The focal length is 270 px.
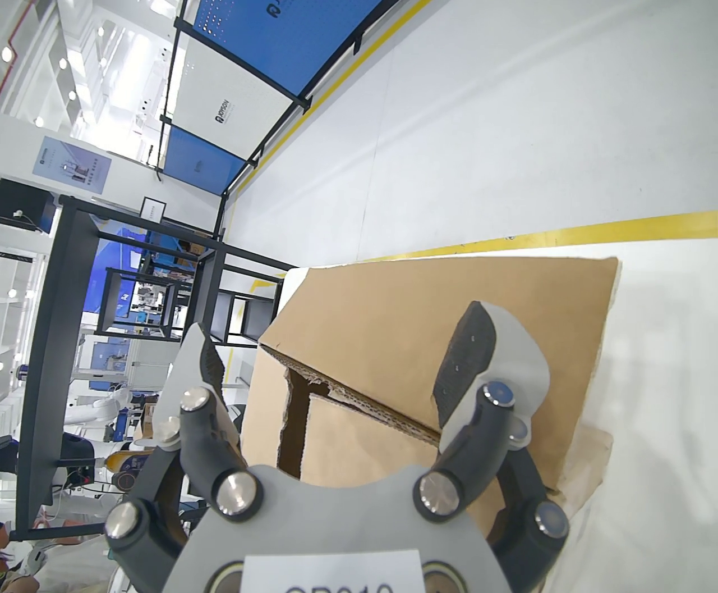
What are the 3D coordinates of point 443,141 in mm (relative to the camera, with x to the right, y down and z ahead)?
(401, -667, 1218)

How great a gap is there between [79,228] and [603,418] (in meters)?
0.984

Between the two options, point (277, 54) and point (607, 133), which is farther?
point (277, 54)

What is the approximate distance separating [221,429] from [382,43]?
250.4cm

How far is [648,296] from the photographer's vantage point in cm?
17.9

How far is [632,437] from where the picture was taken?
171mm

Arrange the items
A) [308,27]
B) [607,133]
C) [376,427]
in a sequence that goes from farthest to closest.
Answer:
1. [308,27]
2. [607,133]
3. [376,427]

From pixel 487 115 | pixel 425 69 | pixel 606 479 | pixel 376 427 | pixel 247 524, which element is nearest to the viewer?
pixel 247 524

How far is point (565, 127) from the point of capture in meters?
0.826

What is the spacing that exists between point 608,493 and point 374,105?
2.045m

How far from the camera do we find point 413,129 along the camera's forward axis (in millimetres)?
1397

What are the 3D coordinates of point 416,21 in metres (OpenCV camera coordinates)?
(0.373, -1.652, 1.578)

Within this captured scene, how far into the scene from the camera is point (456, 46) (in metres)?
1.281

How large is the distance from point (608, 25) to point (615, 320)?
3.995 ft

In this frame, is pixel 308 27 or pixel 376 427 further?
pixel 308 27

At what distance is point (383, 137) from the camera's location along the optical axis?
1.576 m

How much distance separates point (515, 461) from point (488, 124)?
1296mm

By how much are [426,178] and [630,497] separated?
50.50 inches

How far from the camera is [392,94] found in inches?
63.18

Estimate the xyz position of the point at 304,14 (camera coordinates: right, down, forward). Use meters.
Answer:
(-0.366, -1.954, 1.814)

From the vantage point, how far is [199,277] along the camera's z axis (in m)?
0.945

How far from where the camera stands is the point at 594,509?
0.177 meters
